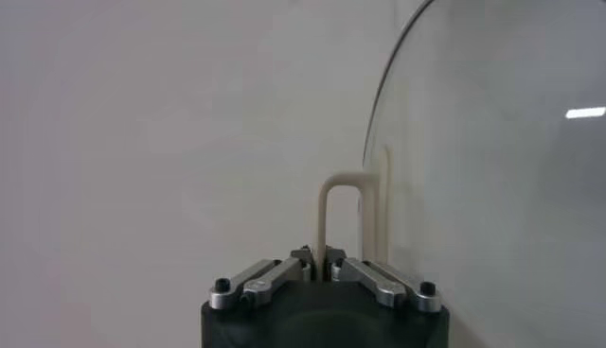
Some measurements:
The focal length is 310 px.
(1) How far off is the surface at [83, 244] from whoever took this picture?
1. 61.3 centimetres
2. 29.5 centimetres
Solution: 1.
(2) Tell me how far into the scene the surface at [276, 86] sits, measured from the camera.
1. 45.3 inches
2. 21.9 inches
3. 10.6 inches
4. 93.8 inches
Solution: 2.
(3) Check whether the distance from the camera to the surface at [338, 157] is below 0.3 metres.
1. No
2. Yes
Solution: 1.
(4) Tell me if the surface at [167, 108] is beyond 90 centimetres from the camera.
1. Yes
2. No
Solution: 2.
